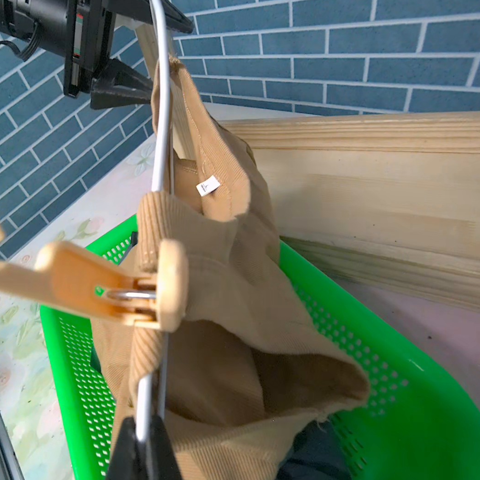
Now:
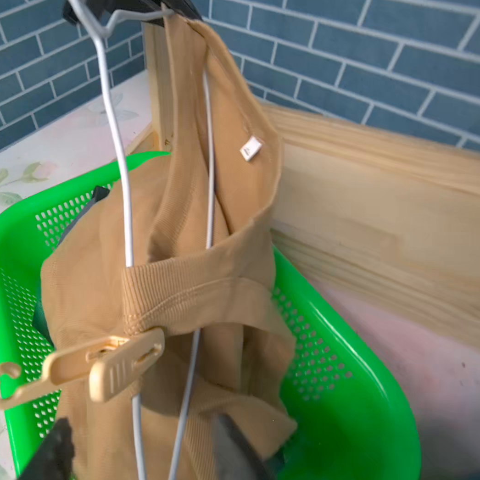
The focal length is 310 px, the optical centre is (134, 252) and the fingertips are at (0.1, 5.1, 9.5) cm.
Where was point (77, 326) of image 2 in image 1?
[121, 360]
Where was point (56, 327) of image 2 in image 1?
[106, 363]
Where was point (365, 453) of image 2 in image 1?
[436, 464]
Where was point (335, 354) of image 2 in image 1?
[384, 361]
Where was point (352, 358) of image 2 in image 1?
[400, 361]
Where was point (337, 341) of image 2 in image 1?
[382, 345]
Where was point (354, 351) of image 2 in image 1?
[401, 352]
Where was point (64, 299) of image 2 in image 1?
[110, 336]
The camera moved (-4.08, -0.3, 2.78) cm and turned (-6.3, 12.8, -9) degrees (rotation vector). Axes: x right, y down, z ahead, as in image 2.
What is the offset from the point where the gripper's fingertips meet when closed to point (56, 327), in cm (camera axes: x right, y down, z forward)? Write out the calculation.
Match in image 1: (106, 363)
Lens distortion: small
With the camera's turn undone = (106, 363) rotated by (6.3, -12.8, 9) degrees = (21, 319)
Disparity in x = 21 - 56 = -35 px
Pixels from centre = 21 - 134 = -113 px
Depth = (focal length × move right - pixels from centre × move ahead) / disparity = (310 × (-4.08) - (-113) × 2.78) / (-35) = (-1264.8 - (-314.14)) / (-35) = -950.66 / (-35) = 27.2 cm
Right of the camera ≈ -6.9 cm
Down from the camera ≈ 6.1 cm
Offset = (right, down, depth) - fingertips = (-6.9, 6.1, 27.2) - (0.1, 5.1, 9.5) = (-7.0, 1.0, 17.7) cm
Between the fingers? no
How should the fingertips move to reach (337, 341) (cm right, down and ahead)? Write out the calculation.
Match in image 1: (382, 345)
Lens distortion: small
With the camera's turn undone = (382, 345) rotated by (6.3, -12.8, 9) degrees = (268, 326)
Disparity in x = 268 - 337 = -69 px
Pixels from centre = 268 - 134 = 134 px
Depth = (focal length × move right - pixels from centre × move ahead) / disparity = (310 × (-4.08) - 134 × 2.78) / (-69) = (-1264.8 - 372.52) / (-69) = -1637.32 / (-69) = 23.7 cm
Right of the camera ≈ 15.5 cm
Down from the camera ≈ 6.2 cm
Offset = (right, down, depth) - fingertips = (15.5, 6.2, 23.7) - (0.1, 5.1, 9.5) = (15.4, 1.1, 14.2) cm
Between the fingers? no
